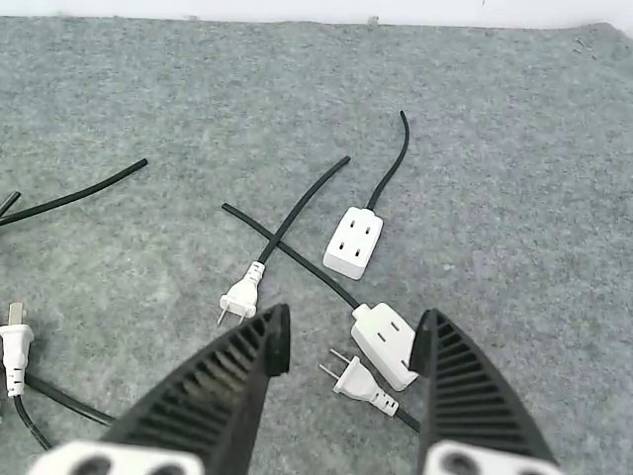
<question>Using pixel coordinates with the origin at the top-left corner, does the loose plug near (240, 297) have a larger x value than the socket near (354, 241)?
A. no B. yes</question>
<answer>A.</answer>
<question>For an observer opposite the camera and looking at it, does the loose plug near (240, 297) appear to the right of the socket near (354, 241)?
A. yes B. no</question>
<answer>A.</answer>
